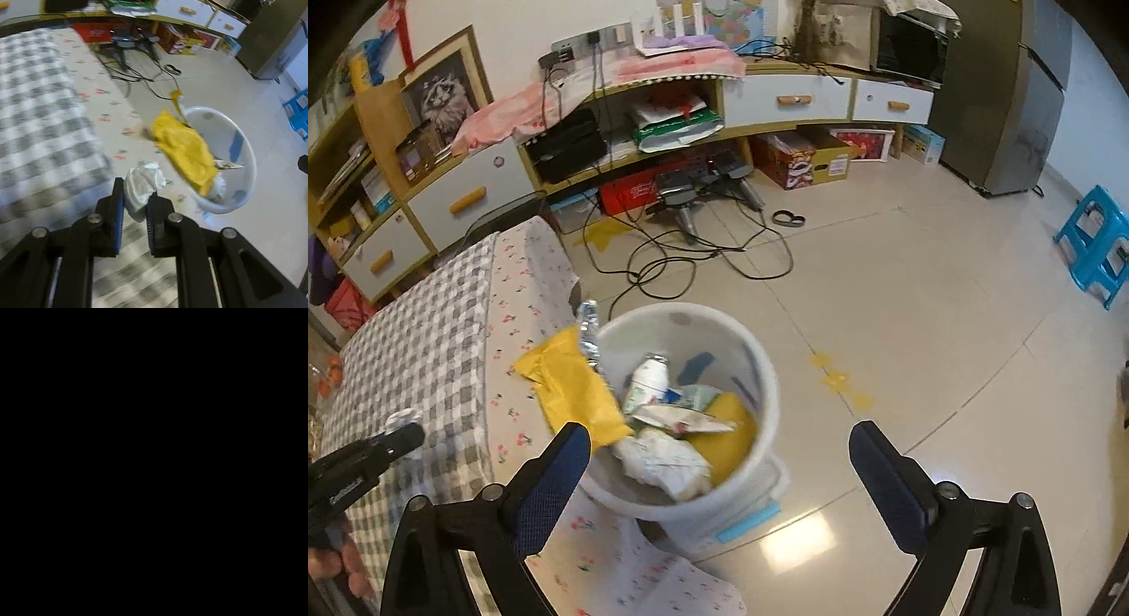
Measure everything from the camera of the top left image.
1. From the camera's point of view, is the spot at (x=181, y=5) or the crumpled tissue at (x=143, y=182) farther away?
Looks like the spot at (x=181, y=5).
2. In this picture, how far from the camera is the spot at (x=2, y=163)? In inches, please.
Looks like 5.4 inches.
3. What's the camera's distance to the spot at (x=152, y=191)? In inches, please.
4.2 inches.
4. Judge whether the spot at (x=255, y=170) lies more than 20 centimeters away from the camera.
yes
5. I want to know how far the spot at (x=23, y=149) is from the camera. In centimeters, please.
I'd estimate 15.3 centimeters.
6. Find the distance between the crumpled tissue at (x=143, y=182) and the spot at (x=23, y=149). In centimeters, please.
Just about 13.9 centimeters.
